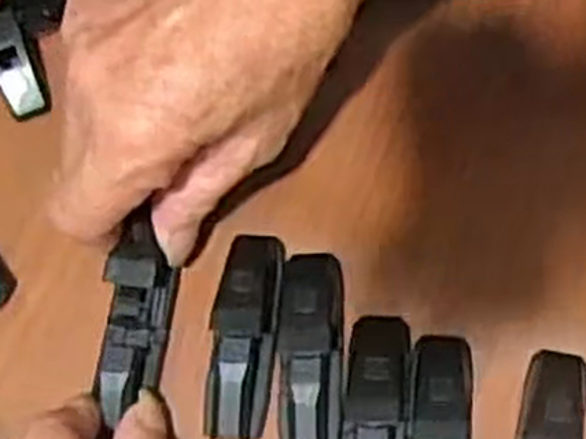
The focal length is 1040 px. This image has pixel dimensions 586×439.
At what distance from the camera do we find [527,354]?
0.363 m

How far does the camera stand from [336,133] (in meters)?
0.400

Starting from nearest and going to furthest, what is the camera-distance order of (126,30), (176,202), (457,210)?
(126,30)
(176,202)
(457,210)

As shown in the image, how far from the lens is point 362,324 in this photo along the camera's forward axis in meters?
0.369

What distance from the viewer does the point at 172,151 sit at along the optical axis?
31.5 centimetres

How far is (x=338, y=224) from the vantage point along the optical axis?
38.7 centimetres

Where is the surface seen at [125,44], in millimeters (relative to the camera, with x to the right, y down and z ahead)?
(-50, -52, 317)

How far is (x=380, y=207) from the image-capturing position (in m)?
0.388

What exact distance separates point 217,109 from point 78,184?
0.165ft

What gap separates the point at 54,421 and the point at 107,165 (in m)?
0.081

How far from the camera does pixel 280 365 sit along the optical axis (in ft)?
1.172

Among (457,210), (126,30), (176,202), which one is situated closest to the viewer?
(126,30)

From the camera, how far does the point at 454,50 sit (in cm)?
41.5

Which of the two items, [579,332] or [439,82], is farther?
[439,82]

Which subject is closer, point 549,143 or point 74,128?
point 74,128

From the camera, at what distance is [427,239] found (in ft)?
1.263

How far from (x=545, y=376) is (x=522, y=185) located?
0.084 m

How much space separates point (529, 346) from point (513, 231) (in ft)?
0.152

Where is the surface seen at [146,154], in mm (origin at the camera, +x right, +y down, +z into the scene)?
(-43, -19, 314)

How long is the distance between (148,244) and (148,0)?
0.087 meters

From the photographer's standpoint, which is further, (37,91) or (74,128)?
(37,91)

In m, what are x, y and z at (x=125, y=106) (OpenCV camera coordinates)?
(-0.049, -0.033, 0.310)

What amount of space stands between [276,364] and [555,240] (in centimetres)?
11.5
